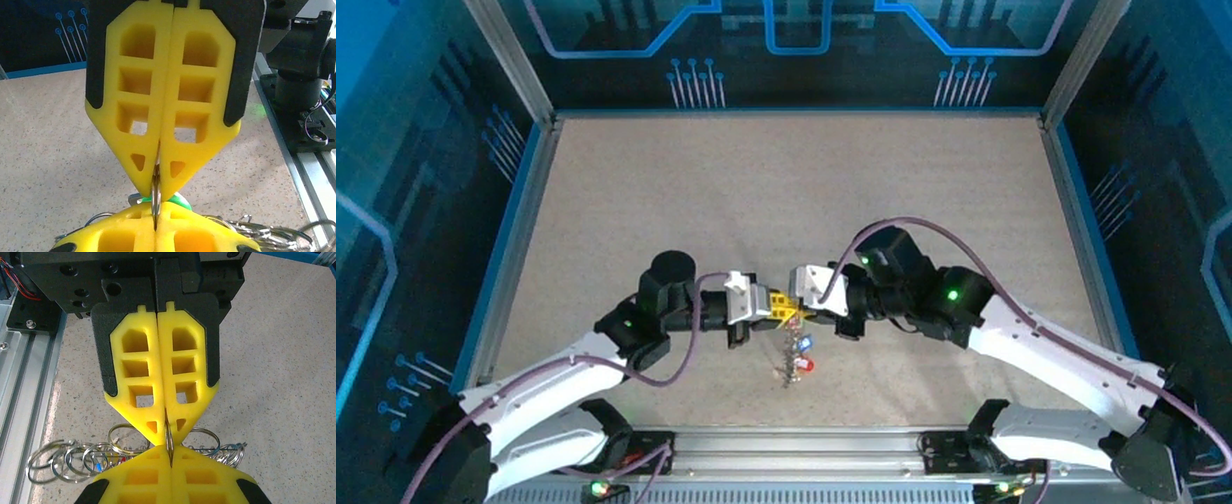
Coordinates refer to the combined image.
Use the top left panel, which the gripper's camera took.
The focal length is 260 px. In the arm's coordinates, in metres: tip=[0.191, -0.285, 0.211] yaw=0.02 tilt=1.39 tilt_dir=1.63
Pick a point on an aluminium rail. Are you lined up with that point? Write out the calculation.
Aluminium rail: pixel (329, 176)
Going straight down, the gripper lands at: (155, 216)
Error right in the picture: about 0.177 m
Error up in the picture: about 0.157 m
Picture right, in the arm's axes = (cos(yaw), sin(yaw)) = (cos(0.02), sin(0.02)) = (1.000, 0.020)
Picture up, in the arm's axes = (-sin(yaw), cos(yaw)) = (-0.020, 1.000)
Move = error right * picture right + error up * picture up = 0.177 * (1.000, 0.020) + 0.157 * (-0.020, 1.000) = (0.174, 0.161) m
New position = tip + move = (0.191, -0.285) + (0.174, 0.161) = (0.365, -0.124) m
Length of the move = sqrt(0.174^2 + 0.161^2) = 0.237 m
Lined up (within 0.02 m)? 0.237 >= 0.02, so no
